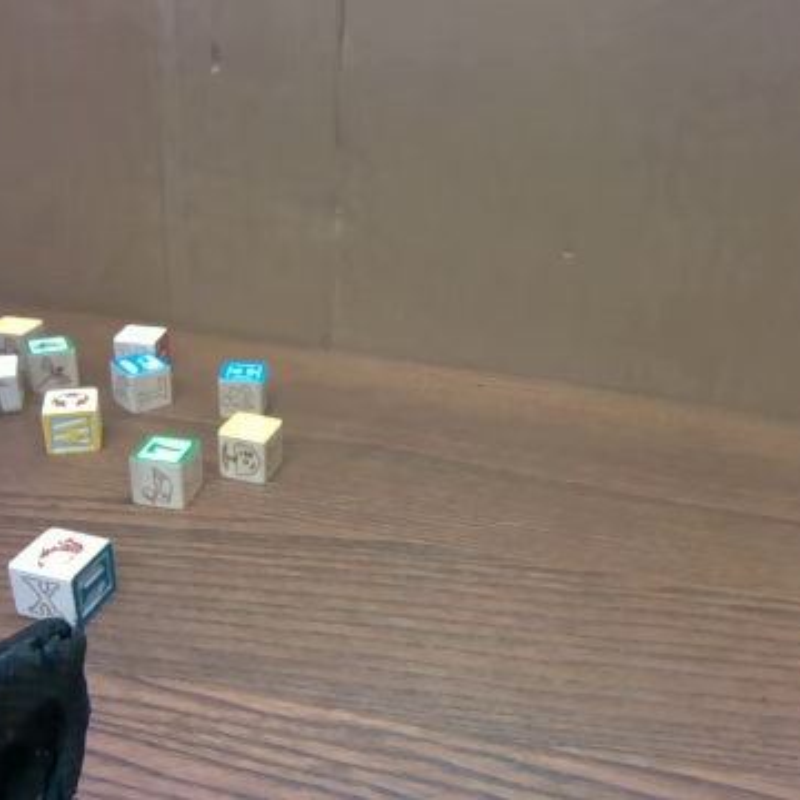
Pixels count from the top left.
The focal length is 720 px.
Operator: the white cube seen at x=138, y=370 how wide
Options: 3.8 cm | 6.2 cm
Robot: 3.8 cm
Operator: Measure how far the white cube seen at x=138, y=370 and the cream cube seen at x=163, y=465 are from each other.
Options: 12.6 cm | 17.8 cm
Robot: 12.6 cm
Operator: In this image, which is closer: the white cube seen at x=138, y=370 or the cream cube seen at x=163, y=465?
Options: the cream cube | the white cube
Robot: the cream cube
